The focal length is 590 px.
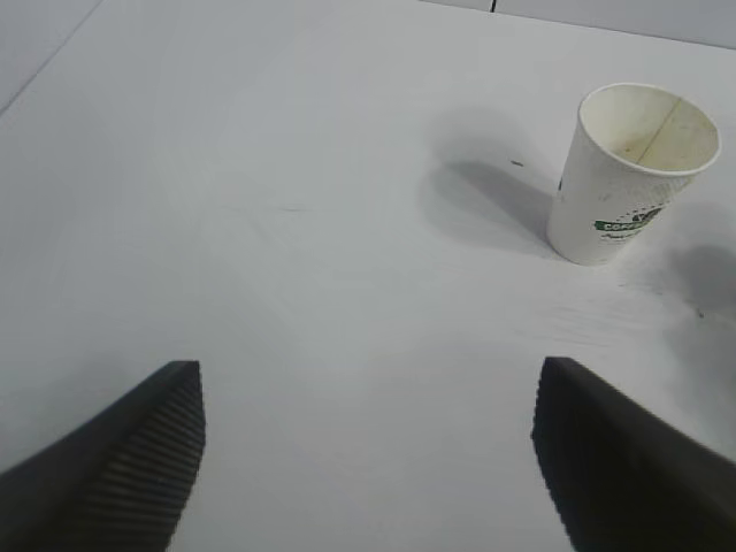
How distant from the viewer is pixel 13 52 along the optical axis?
528 millimetres

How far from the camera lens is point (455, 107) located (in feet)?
1.85

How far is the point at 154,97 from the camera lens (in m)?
0.54

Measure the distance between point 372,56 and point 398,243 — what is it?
0.24m

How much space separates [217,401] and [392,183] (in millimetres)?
228

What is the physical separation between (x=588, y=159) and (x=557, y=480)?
295mm

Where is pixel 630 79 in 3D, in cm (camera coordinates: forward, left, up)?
(61.0, -26.1, 18.4)

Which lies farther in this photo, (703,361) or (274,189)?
(274,189)

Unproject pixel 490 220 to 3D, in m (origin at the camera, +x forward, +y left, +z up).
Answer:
(0.477, -0.092, 0.032)

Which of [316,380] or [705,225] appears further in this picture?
[705,225]

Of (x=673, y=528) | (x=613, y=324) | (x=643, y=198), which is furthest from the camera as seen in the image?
(x=613, y=324)

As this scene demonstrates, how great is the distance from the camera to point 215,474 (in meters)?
0.34

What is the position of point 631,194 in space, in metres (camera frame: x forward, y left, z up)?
(0.366, -0.157, 0.040)

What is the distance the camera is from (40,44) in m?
0.56

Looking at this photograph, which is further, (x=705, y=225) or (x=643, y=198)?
(x=705, y=225)

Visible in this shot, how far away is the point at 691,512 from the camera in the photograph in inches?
2.77

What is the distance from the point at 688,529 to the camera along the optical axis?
0.233 ft

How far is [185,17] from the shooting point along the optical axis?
0.62m

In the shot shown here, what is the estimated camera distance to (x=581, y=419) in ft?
0.34

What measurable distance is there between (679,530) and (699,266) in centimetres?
44.0

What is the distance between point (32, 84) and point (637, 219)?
1.718 feet

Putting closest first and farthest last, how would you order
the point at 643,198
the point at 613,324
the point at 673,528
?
1. the point at 673,528
2. the point at 643,198
3. the point at 613,324

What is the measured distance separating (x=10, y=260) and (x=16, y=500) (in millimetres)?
416
